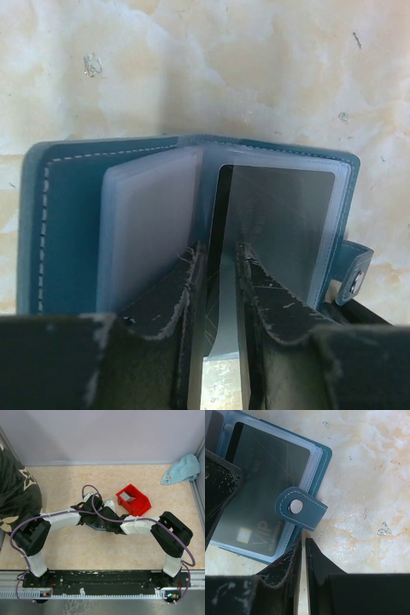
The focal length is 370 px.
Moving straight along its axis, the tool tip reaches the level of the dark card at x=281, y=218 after 1cm.
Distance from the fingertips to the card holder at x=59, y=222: 7cm.
